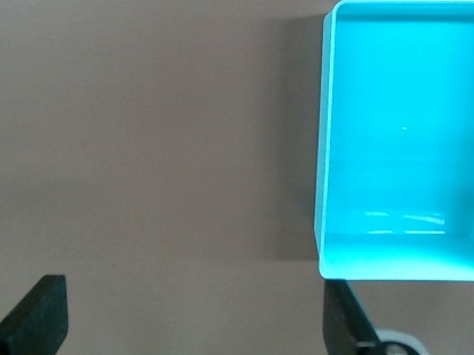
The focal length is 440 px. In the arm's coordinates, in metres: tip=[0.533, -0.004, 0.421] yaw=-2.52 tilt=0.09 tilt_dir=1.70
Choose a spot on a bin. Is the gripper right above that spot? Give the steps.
Bin: pixel (322, 148)
Where the gripper would land: (230, 109)
Error right in the picture ≈ 0.113 m
Error up in the picture ≈ -0.039 m
Picture right, in the arm's axes = (cos(yaw), sin(yaw)) = (cos(-2.52), sin(-2.52)) = (-0.813, -0.582)
Picture up, in the arm's axes = (-sin(yaw), cos(yaw)) = (0.582, -0.813)
Move = error right × picture right + error up × picture up = 0.113 × (-0.813, -0.582) + (-0.039) × (0.582, -0.813) = (-0.115, -0.034) m
Target = tip + move = (0.533, -0.004) + (-0.115, -0.034) = (0.418, -0.038) m
Distance to move = √((-0.115)² + (-0.034)²) = 0.120 m
Lined up (within 0.02 m)? 0.120 ≥ 0.02, so no
